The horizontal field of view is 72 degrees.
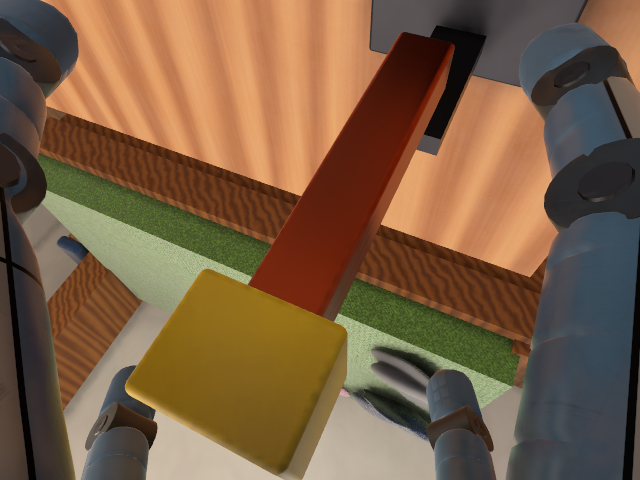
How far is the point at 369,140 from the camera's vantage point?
0.412ft

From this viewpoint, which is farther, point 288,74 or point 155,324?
point 155,324

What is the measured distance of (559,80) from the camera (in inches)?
3.39

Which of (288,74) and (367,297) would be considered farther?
(367,297)

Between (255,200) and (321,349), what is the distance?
1575 mm

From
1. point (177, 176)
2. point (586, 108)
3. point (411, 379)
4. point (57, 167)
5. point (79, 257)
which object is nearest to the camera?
point (586, 108)

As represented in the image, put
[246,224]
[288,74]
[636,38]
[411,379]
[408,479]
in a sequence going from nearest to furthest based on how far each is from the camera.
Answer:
[636,38], [288,74], [411,379], [246,224], [408,479]

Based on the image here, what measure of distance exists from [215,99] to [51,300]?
253.0 centimetres

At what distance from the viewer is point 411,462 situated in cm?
245.0

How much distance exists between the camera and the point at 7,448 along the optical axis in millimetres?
41

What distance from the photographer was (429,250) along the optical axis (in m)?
1.521

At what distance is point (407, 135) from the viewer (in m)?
0.126

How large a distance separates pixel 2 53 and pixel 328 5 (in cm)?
22.7

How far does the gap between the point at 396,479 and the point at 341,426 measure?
404 mm

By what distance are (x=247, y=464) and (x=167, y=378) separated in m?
2.733

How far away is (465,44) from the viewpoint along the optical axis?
0.712 ft

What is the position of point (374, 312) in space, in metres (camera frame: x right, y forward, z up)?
(0.180, 1.443, -0.240)

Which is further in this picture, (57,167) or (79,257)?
(79,257)

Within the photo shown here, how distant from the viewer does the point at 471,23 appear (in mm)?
218

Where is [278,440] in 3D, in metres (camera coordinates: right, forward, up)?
(-0.007, 0.078, -0.036)

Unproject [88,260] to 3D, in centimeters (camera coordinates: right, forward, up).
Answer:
(-136.0, 256.4, -12.0)

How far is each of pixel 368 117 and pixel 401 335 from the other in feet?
4.383

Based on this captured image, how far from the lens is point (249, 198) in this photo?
5.378ft
